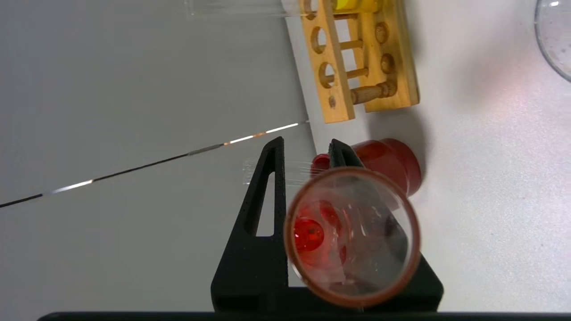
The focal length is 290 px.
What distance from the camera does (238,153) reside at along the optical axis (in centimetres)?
43.6

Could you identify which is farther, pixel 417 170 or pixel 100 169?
pixel 100 169

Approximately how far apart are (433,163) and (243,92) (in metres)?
0.277

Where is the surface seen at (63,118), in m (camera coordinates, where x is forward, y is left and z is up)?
(0.348, 0.268, 0.048)

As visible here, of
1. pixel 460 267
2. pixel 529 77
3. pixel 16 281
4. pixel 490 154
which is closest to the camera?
pixel 529 77

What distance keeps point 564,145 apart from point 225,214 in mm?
378

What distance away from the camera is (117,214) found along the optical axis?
1.240ft

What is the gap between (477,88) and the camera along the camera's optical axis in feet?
0.741

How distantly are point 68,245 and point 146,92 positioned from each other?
218 mm

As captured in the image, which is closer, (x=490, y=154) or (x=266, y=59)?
(x=490, y=154)

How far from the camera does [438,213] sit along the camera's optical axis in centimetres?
29.6

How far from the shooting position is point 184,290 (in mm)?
417

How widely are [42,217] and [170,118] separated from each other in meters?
0.193

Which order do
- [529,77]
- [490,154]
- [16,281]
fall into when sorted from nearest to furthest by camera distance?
[529,77] < [490,154] < [16,281]

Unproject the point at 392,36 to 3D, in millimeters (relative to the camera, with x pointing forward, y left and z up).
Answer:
(266, -102, 113)

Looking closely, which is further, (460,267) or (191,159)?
(191,159)

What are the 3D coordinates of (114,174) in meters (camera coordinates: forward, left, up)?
(0.375, 0.220, -0.020)

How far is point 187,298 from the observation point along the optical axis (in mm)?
419

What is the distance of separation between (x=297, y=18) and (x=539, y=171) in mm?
343

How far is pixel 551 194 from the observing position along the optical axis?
203 mm

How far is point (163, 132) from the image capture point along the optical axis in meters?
0.393

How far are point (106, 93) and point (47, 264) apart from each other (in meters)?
0.223

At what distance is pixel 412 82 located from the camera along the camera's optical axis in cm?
27.0
